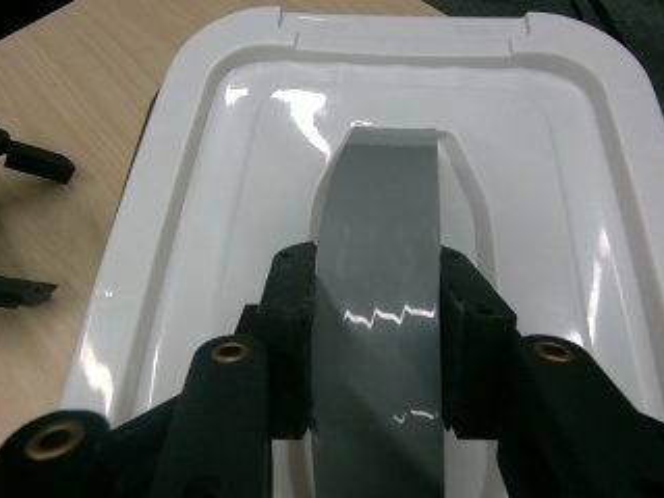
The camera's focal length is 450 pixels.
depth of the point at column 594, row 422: 5.5 cm
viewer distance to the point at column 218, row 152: 15.7 cm
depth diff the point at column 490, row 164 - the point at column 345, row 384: 7.0 cm
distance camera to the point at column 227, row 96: 16.8 cm
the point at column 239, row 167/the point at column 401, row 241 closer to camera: the point at column 401, row 241
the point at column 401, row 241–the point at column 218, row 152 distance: 9.3 cm
